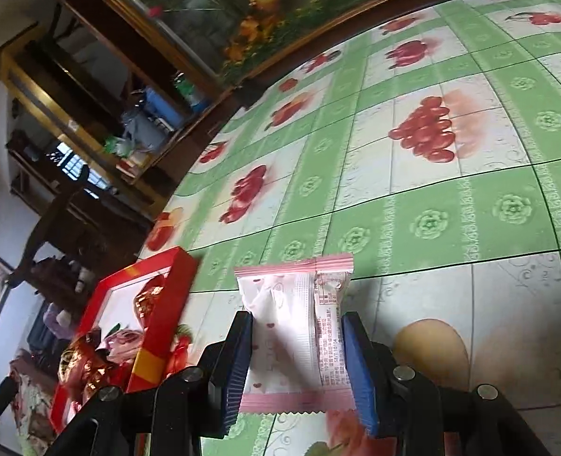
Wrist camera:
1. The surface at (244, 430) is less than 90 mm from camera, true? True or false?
false
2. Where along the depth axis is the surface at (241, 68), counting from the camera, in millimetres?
1294
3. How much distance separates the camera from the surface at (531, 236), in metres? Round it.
0.10
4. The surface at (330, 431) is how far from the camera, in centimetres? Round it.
11
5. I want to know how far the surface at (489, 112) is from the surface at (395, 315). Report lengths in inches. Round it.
6
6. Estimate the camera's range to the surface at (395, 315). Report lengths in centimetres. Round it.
13
